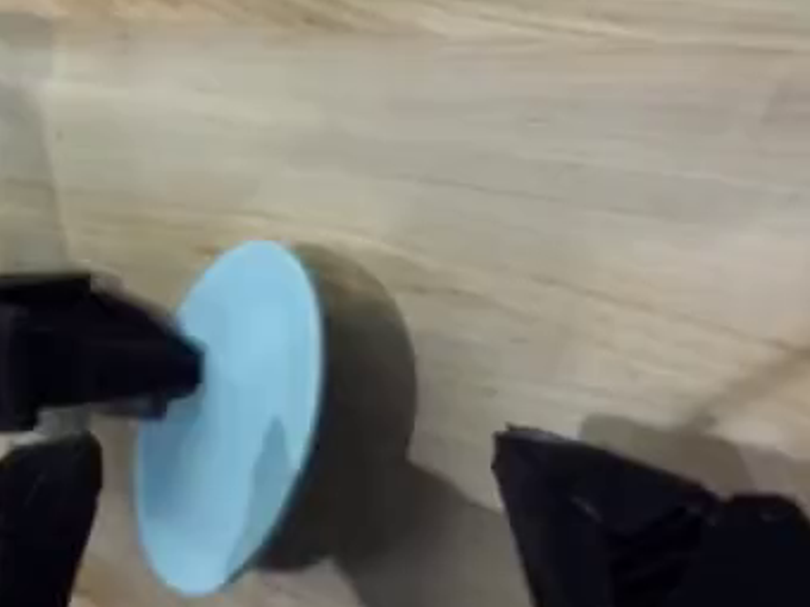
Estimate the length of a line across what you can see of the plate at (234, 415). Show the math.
Physical size ~ 11.4 cm
Edge pixels: (175, 592), (287, 248)
Apparent size = sqrt((287 - 175)**2 + (592 - 248)**2) = 362 px
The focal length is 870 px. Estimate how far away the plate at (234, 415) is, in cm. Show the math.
Depth = focal length * physical size / apparent size = 870 * 11.4 / 362 = 27.4 cm
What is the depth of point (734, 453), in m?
0.220
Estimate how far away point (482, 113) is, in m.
0.265
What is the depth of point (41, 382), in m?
0.277
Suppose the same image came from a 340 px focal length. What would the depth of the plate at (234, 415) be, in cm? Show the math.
Depth = focal length * physical size / apparent size = 340 * 11.4 / 362 = 10.7 cm
